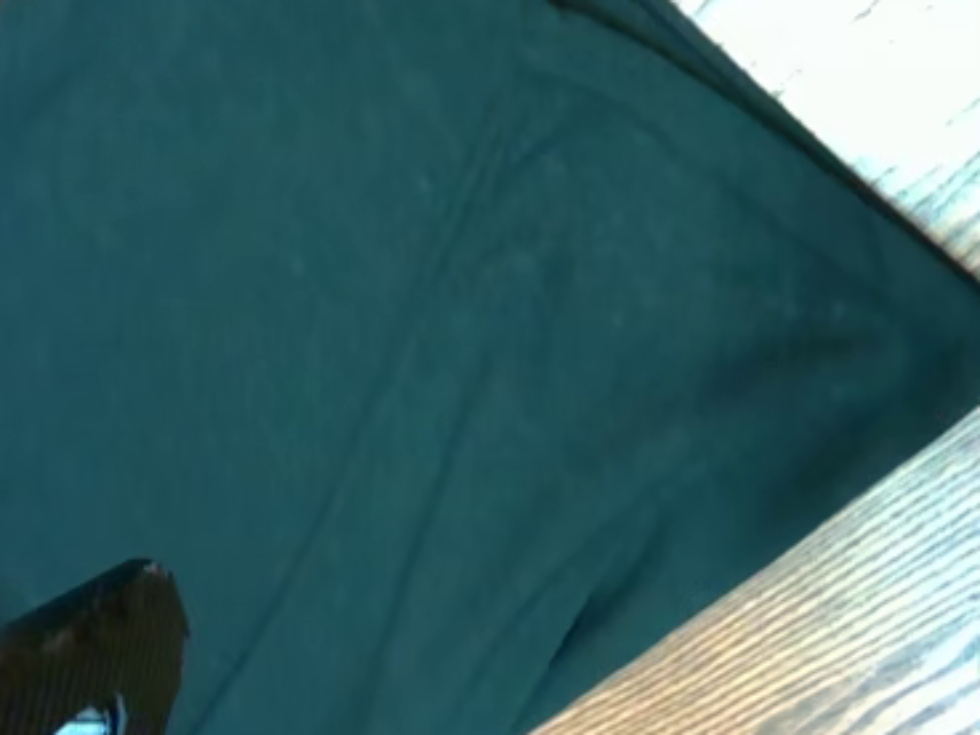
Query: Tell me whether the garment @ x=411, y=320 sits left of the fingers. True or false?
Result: True.
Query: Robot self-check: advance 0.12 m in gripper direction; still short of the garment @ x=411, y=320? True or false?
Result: True.
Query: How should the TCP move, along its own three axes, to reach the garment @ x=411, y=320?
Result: Left: 0.055 m, down: 0.050 m, forward: 0.172 m.
